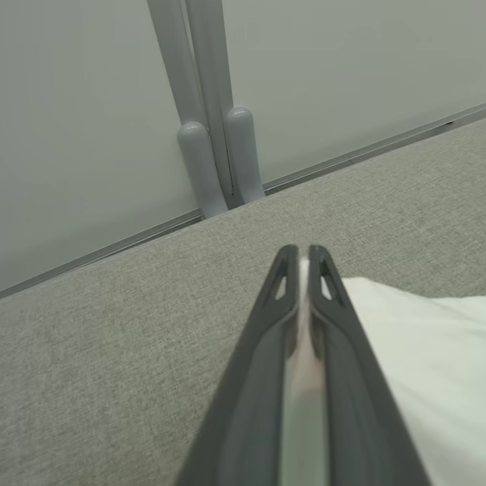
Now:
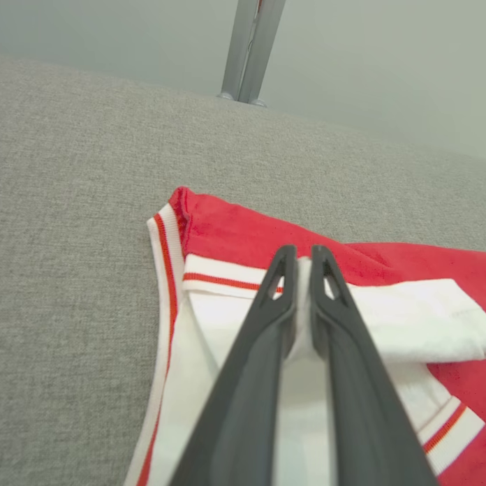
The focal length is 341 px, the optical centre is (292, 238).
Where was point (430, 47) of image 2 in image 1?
out of view
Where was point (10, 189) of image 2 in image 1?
out of view
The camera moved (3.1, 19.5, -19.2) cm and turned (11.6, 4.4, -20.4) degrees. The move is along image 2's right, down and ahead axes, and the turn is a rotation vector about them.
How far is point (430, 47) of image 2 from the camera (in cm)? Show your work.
Same point in image 1: out of view, so can't triangulate
Depth ≈ 68.6 cm
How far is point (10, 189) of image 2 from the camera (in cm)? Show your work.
Same point in image 1: out of view, so can't triangulate
Depth ≈ 17.7 cm
